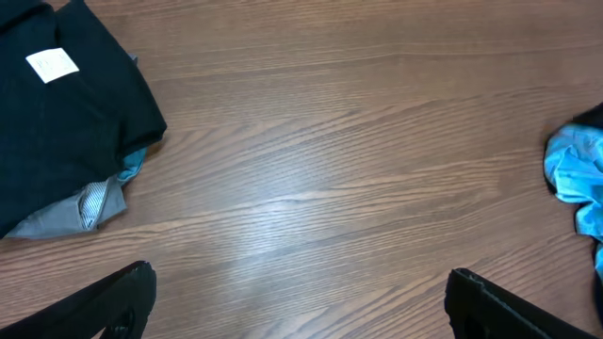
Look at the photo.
How far forward of the tool tip is the black garment near (78,121), along the tool axis?
Answer:
8.5 in
Quick one: fingertip distance to the grey garment near (73,216)?
Answer:
12.6 in
Operator question: is the black garment near (78,121) to the gripper's left in this view? (yes/no)
Answer:
yes
